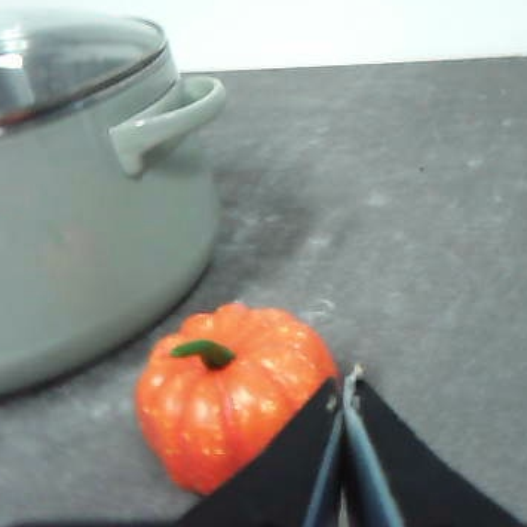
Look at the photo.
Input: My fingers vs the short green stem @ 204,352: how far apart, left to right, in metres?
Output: 0.054m left.
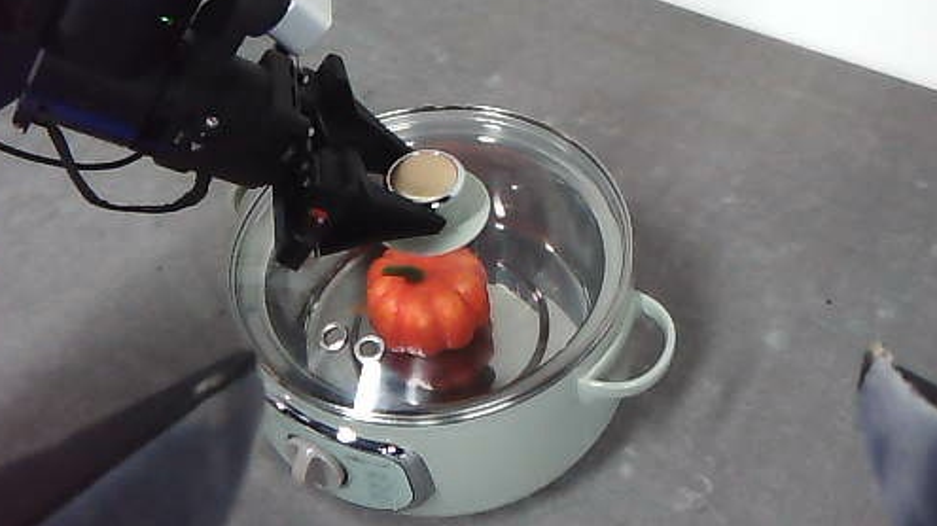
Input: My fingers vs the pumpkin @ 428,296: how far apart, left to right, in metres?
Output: 0.083m left.
